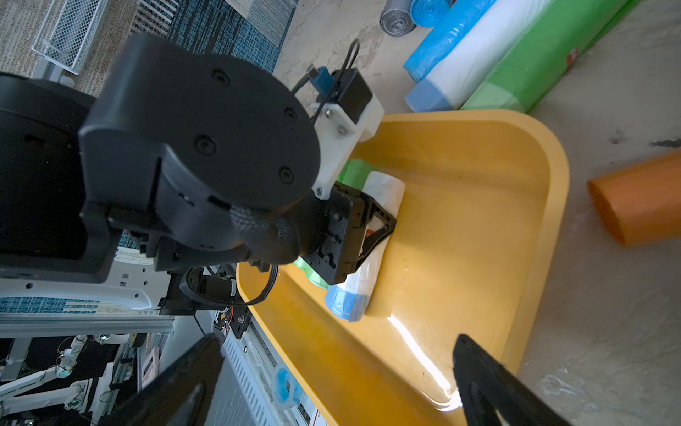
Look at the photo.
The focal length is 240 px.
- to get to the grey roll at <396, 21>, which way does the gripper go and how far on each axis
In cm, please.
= right 8.3, up 16.3, forward 35.9
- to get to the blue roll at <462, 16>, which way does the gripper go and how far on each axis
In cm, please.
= right 12.6, up 14.5, forward 23.8
